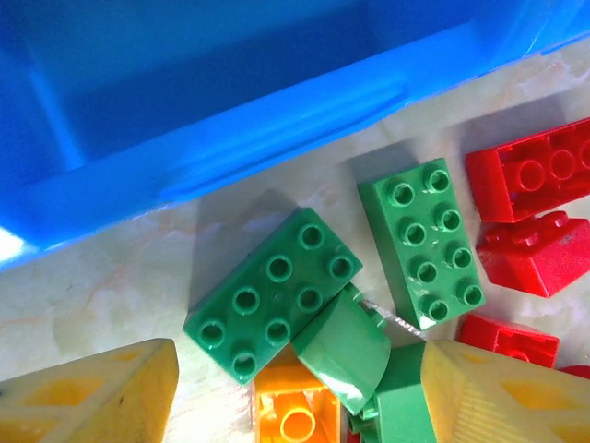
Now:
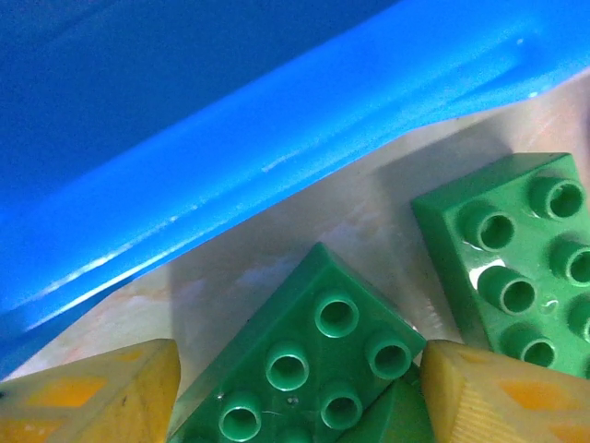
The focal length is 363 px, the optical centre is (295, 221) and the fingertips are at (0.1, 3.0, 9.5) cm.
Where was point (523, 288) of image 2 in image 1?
[418, 229]
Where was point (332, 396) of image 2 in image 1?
[305, 288]
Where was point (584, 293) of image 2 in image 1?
[454, 239]
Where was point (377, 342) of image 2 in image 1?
[334, 258]
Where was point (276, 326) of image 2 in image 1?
[272, 245]
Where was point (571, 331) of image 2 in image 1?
[445, 261]
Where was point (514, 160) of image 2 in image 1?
[417, 164]
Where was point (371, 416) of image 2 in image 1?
[327, 307]
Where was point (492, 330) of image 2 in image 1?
[402, 257]
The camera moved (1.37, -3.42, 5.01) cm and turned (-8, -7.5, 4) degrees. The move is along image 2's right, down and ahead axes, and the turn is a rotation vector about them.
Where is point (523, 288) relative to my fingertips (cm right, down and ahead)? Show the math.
In image 1: (418, 229)
Lens distortion: small
With the camera's turn undone = (418, 229) rotated by (8, 7.5, -4) degrees = (474, 166)
Parallax in y = 166 − 288 = -122 px
Pixels from centre = 166 − 221 = -55 px
Depth = (focal length × move down − pixels from centre × move ahead) ÷ parallax = (363 × (-3.42) − (-55) × 5.01) ÷ (-122) = (-1241.46 − (-275.55)) ÷ (-122) = -965.91 ÷ (-122) = 7.9 cm
Right of the camera = (x − centre x) × depth ÷ focal length = (523 − 295) × 7.9 ÷ 363 = 5.0 cm
Down from the camera = (y − centre y) × depth ÷ focal length = (288 − 221) × 7.9 ÷ 363 = 1.5 cm
From the fingertips = (right, down, depth) − fingertips = (5.0, 1.5, 7.9) − (0.1, 3.0, 9.5) = (4.9, -1.5, -1.6) cm
Between the fingers? no
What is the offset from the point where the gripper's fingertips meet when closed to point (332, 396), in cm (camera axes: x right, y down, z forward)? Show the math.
In image 1: (305, 288)
Lens distortion: small
With the camera's turn undone = (305, 288) rotated by (8, 7.5, -4) degrees = (355, 235)
Parallax in y = 235 − 396 = -161 px
Pixels from centre = 235 − 221 = 14 px
Depth = (focal length × move down − pixels from centre × move ahead) ÷ parallax = (363 × (-3.42) − 14 × 5.01) ÷ (-161) = (-1241.46 − 70.14) ÷ (-161) = -1311.6 ÷ (-161) = 8.1 cm
Right of the camera = (x − centre x) × depth ÷ focal length = (332 − 295) × 8.1 ÷ 363 = 0.8 cm
Down from the camera = (y − centre y) × depth ÷ focal length = (396 − 221) × 8.1 ÷ 363 = 3.9 cm
From the fingertips = (right, down, depth) − fingertips = (0.8, 3.9, 8.1) − (0.1, 3.0, 9.5) = (0.7, 0.9, -1.4) cm
Between the fingers? yes
